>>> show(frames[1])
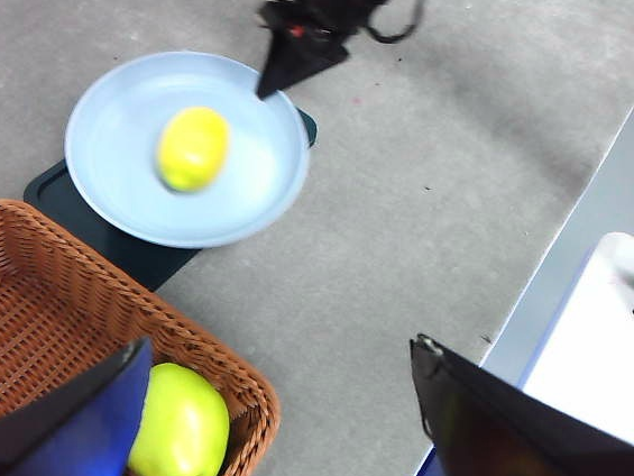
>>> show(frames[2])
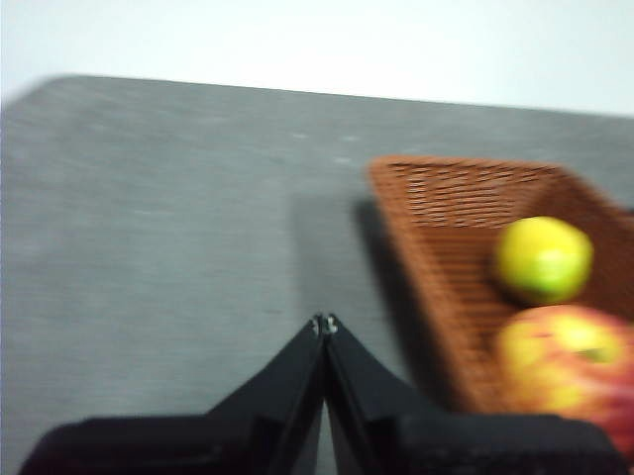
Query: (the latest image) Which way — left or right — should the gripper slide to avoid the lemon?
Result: Left.
